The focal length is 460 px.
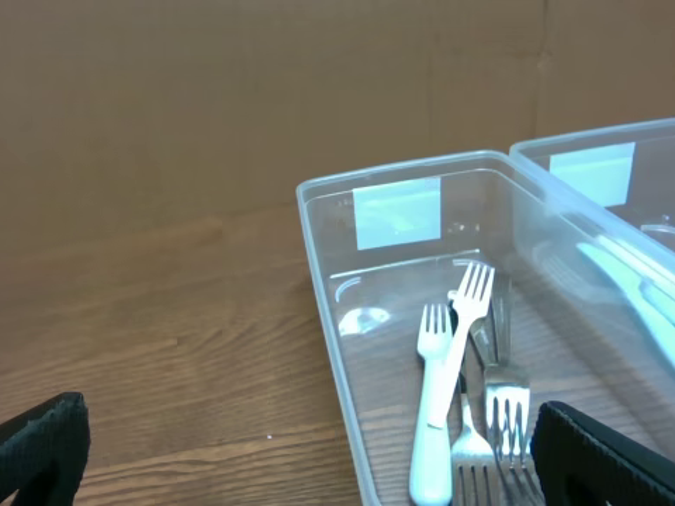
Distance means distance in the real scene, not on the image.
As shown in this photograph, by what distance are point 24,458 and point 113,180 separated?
0.55 metres

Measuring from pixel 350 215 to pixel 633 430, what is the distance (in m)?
0.26

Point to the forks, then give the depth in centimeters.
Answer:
(453, 380), 30.0 centimeters

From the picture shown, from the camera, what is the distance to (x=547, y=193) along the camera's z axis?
33.8cm

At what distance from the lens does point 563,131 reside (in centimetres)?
63.7

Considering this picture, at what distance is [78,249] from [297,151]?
1.018 feet

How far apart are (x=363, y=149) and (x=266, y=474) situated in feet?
1.41

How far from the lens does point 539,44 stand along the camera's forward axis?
1.879 ft

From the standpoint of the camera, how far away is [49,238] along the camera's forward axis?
57.9 cm

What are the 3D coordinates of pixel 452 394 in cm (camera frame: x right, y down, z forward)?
(7.2, 9.0, 29.4)

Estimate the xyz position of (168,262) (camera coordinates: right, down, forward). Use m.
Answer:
(-0.194, 0.010, 0.512)

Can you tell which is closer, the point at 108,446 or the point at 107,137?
the point at 108,446

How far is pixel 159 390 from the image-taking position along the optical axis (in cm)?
33.8

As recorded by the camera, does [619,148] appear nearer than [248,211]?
Yes

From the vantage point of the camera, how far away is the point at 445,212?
0.43m

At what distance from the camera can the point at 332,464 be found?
27.1 centimetres

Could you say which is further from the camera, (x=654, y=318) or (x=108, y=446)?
(x=654, y=318)

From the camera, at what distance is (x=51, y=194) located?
0.55 metres
